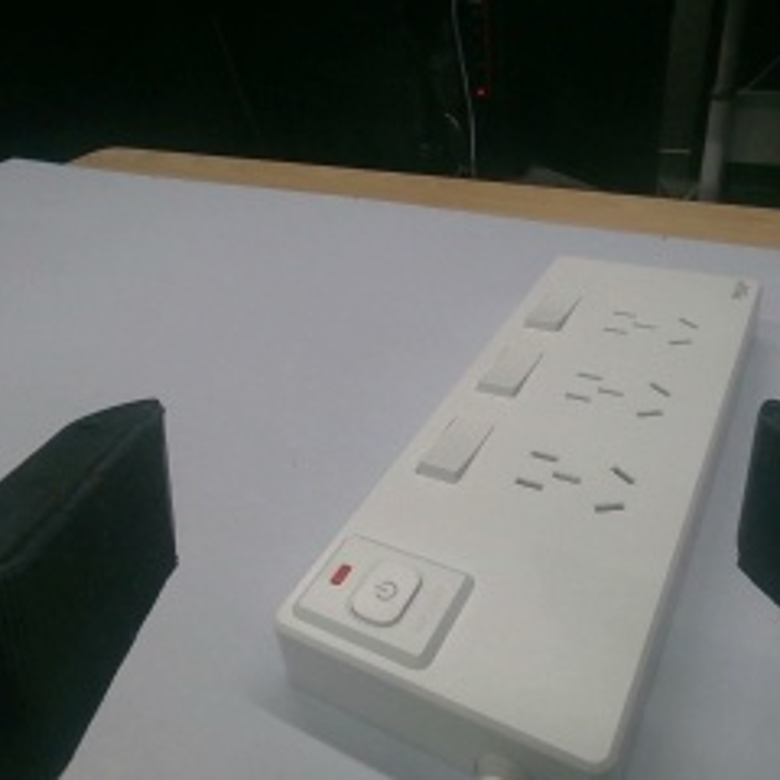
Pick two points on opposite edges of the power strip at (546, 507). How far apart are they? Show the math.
Real span: about 8.3 cm
Endpoints: (394, 462), (684, 548)
Span in pixels = sqrt((684 - 394)^2 + (548 - 462)^2) = 302 px
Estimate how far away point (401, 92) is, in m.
1.73
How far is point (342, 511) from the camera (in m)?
0.24
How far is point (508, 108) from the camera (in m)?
2.10
